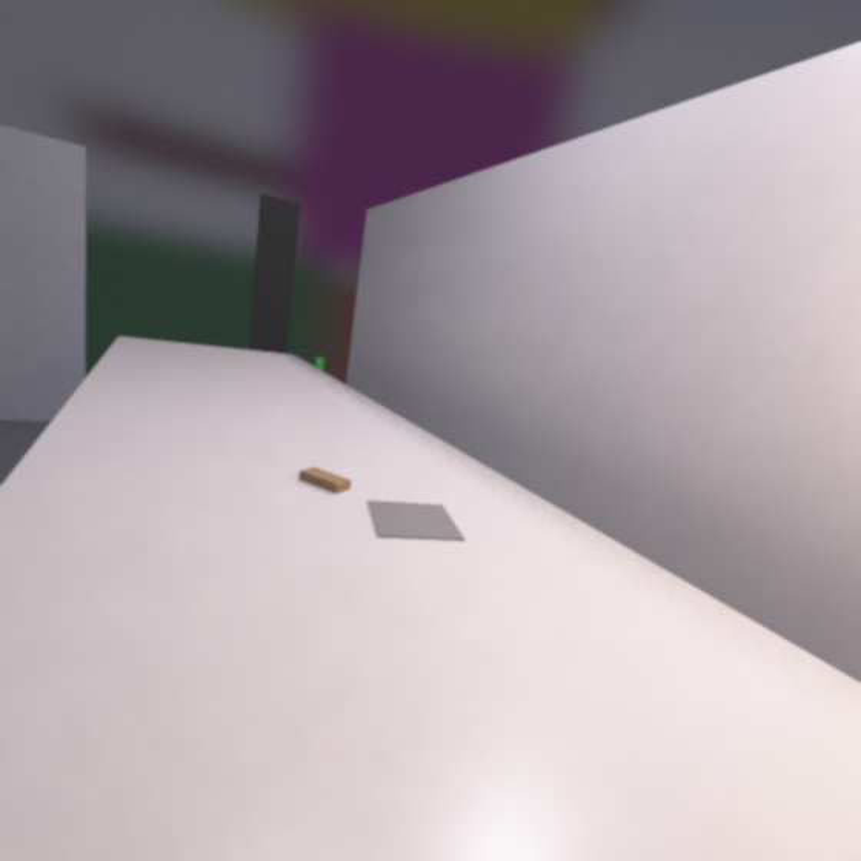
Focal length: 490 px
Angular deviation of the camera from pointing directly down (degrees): 78
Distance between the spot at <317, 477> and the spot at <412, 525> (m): 0.139
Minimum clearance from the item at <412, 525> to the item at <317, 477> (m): 0.037
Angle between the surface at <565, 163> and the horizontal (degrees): 90
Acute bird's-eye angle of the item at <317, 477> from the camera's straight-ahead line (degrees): 63
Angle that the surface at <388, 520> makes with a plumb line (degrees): 90
